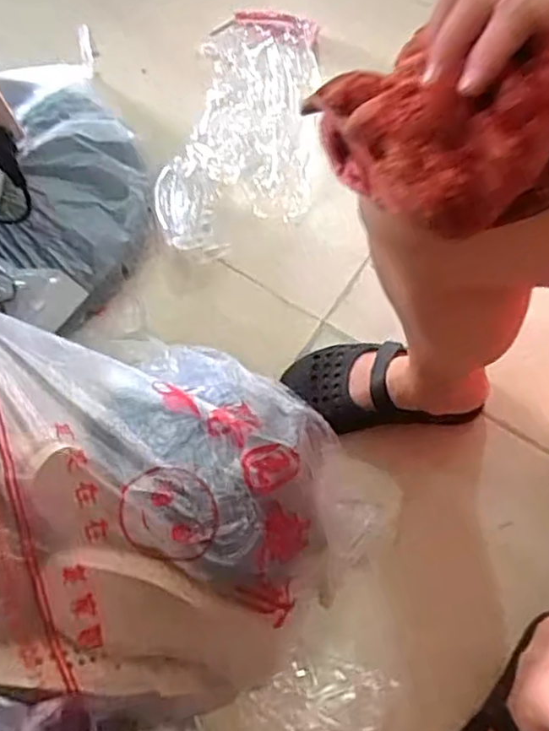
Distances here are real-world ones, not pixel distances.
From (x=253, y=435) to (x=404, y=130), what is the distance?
0.37 m

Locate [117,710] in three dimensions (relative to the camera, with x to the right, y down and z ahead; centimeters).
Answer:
(-13.3, 29.3, 59.7)

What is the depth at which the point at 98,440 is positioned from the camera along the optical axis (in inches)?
22.79

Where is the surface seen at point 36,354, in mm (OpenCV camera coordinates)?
(-216, -11, 608)

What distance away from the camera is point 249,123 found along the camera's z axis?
932mm

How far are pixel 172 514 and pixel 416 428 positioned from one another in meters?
0.33

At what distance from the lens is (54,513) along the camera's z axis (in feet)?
1.78

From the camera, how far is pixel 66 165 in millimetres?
852

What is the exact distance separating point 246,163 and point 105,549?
564 millimetres

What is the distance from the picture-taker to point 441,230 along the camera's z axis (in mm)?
294

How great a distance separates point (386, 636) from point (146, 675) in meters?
0.25

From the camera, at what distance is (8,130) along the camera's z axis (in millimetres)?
659

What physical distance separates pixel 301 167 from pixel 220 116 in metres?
0.15

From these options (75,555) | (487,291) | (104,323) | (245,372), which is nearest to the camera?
(487,291)

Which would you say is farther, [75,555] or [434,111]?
[75,555]

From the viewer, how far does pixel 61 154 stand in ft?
2.79

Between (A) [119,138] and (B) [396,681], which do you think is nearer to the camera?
(B) [396,681]

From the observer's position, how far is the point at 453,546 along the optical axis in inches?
28.80

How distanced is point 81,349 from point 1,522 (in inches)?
6.51

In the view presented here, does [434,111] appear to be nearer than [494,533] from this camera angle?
Yes

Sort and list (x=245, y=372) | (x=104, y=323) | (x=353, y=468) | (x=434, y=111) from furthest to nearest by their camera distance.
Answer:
1. (x=104, y=323)
2. (x=353, y=468)
3. (x=245, y=372)
4. (x=434, y=111)

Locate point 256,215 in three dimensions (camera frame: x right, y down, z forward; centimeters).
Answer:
(-2.5, -20.7, 88.6)

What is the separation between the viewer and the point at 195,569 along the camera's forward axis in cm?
57.4
